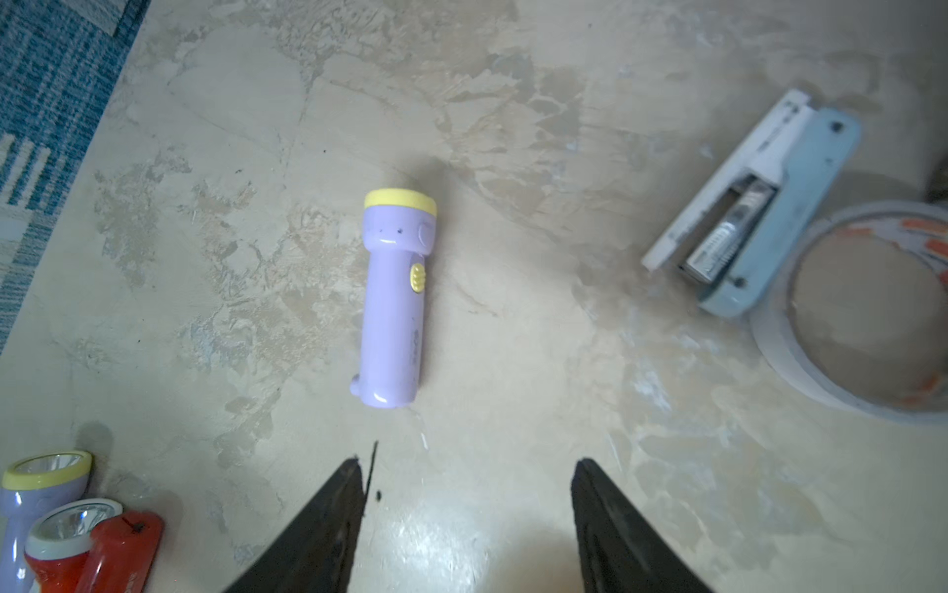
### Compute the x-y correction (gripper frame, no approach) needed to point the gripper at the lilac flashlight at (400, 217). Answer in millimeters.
42 millimeters to the left / 38 millimeters up.

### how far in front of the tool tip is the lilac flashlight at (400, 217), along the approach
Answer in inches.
Approximately 5.2 inches.

